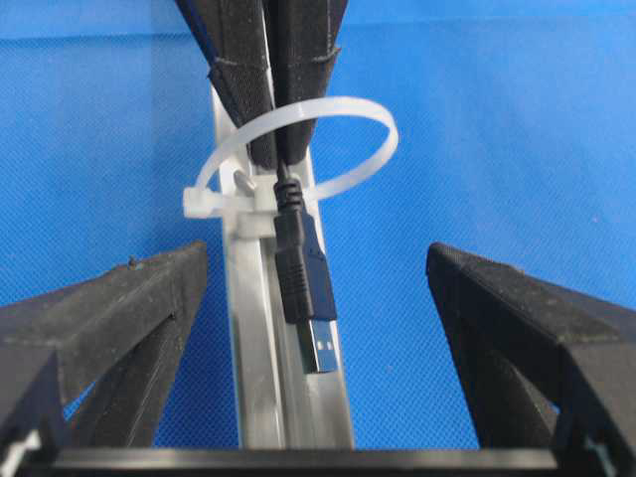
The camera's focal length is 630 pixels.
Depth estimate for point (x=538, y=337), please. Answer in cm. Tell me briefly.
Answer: Estimated at 8.9cm.
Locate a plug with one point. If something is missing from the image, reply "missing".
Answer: (x=300, y=269)
